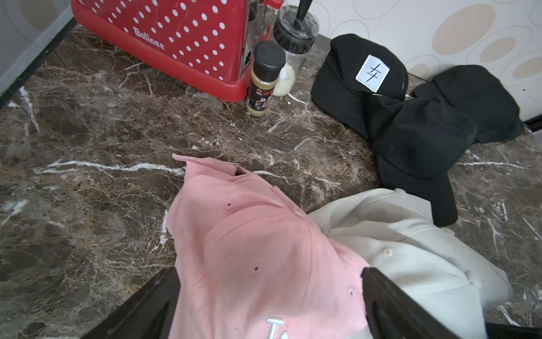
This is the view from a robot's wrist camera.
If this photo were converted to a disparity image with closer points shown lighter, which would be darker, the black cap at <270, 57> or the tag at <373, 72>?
the tag
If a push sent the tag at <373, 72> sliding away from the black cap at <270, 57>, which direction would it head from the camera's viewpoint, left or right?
right
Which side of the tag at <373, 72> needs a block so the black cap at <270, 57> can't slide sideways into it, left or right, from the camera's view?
left
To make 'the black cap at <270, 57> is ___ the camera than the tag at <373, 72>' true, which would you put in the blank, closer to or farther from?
closer to
